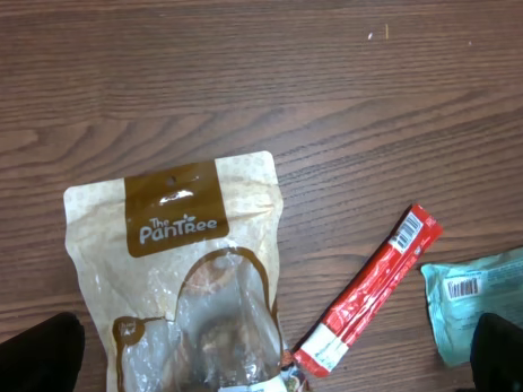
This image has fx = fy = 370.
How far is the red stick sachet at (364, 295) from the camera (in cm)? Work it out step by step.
Real span ≈ 15.7 cm
Opposite edges: (306, 368), (429, 215)
Span in the image = √((429 − 306)² + (368 − 215)²) = 196 px
Depth = focal length × real span ÷ span in the image = 370 × 15.7 ÷ 196 = 29.6 cm
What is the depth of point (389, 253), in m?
0.293
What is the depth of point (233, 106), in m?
0.294
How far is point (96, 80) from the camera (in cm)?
28.0
